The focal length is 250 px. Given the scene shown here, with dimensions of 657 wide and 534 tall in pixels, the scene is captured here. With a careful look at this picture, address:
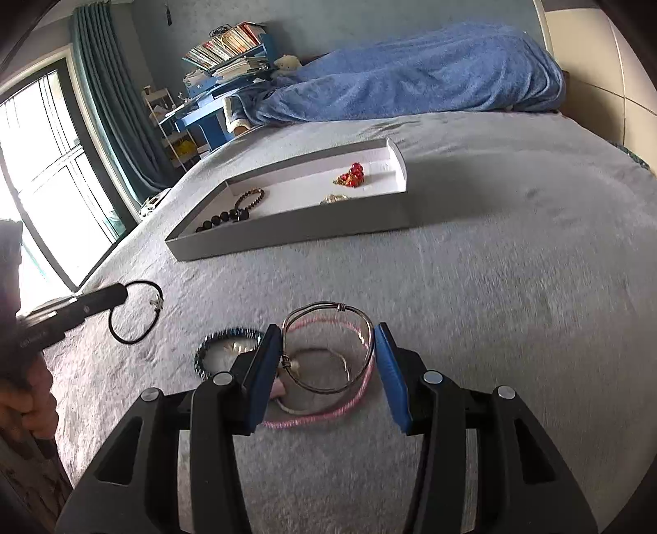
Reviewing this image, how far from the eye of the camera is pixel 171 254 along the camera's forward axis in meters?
0.331

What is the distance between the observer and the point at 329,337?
6.30 inches

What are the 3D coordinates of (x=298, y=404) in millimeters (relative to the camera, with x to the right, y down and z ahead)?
(-15, 77, 129)

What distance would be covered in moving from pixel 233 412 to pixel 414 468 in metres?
0.087

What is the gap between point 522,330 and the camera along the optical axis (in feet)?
0.382

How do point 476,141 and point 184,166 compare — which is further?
point 184,166

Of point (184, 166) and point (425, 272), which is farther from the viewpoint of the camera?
point (184, 166)

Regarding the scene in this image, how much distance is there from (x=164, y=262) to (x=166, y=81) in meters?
2.349

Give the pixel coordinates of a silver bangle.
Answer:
[329, 349]

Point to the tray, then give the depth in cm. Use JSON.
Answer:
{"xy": [296, 234], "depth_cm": 24.1}

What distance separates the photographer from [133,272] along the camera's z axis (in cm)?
33.5

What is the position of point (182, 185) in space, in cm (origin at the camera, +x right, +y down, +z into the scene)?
(-40.8, -24.2, 61.3)

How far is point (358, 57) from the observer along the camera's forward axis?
81.9 centimetres

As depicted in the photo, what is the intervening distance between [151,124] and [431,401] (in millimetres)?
2447

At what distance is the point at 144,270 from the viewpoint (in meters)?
0.325

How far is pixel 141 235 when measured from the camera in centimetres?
43.6

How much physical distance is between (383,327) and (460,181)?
0.244 metres

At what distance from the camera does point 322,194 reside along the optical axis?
31.7 cm

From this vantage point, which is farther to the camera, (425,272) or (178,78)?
(178,78)
